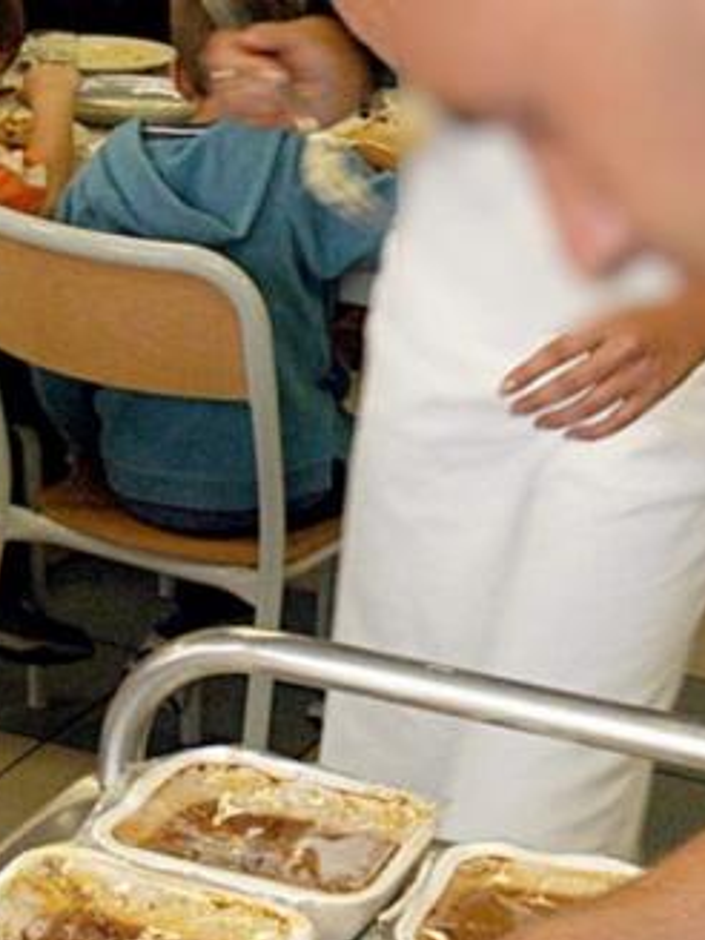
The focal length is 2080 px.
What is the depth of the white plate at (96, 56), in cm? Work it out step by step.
Opposite edges: (20, 49), (173, 59)
Real span ≈ 26.4 cm
Span in pixels = sqrt((173 - 20)^2 + (59 - 49)^2) = 153 px
Depth = focal length * real span / span in pixels = 2080 * 26.4 / 153 = 358.9 cm
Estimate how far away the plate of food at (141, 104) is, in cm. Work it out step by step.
Opposite edges: (75, 103), (190, 103)
Real span ≈ 17.9 cm
Span in pixels = 190 - 75 = 115 px
Depth = focal length * real span / span in pixels = 2080 * 17.9 / 115 = 323.8 cm
